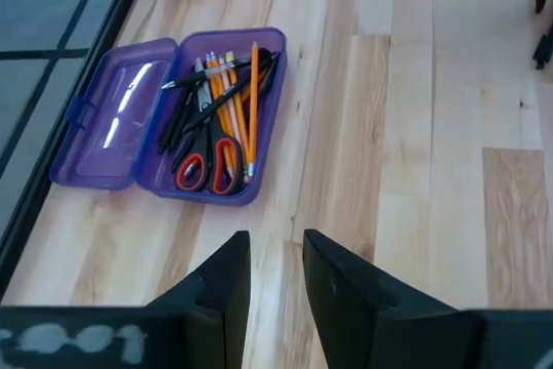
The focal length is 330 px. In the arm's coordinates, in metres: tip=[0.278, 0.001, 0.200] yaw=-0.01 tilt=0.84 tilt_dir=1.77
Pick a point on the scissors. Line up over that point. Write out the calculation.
Scissors: at (202, 165)
Where the gripper would land: (316, 314)
Offset right in the image ≈ -0.108 m
Offset up in the image ≈ 0.156 m
Image right, in the arm's axes = (cos(yaw), sin(yaw)) = (cos(-0.01), sin(-0.01)) = (1.000, -0.010)
Image up, in the arm's axes = (-sin(yaw), cos(yaw)) = (0.010, 1.000)
Move = offset right · image right + offset up · image up = -0.108 · (1.000, -0.010) + 0.156 · (0.010, 1.000) = (-0.106, 0.157) m
Goal = tip + move = (0.278, 0.001) + (-0.106, 0.157) = (0.172, 0.158) m
Length of the move = √((-0.106)² + 0.157²) = 0.189 m
Lined up already (within 0.02 m)? 0.189 ≥ 0.02, so no
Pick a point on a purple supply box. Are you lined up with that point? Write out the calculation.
Purple supply box: at (109, 158)
Where the gripper would land: (316, 314)
Offset right in the image ≈ -0.240 m
Offset up in the image ≈ 0.193 m
Image right, in the arm's axes = (cos(yaw), sin(yaw)) = (cos(-0.01), sin(-0.01)) = (1.000, -0.010)
Image up, in the arm's axes = (-sin(yaw), cos(yaw)) = (0.010, 1.000)
Move = offset right · image right + offset up · image up = -0.240 · (1.000, -0.010) + 0.193 · (0.010, 1.000) = (-0.238, 0.195) m
Goal = tip + move = (0.278, 0.001) + (-0.238, 0.195) = (0.040, 0.196) m
Length of the move = √((-0.238)² + 0.195²) = 0.308 m
Lined up (within 0.02 m)? 0.308 ≥ 0.02, so no
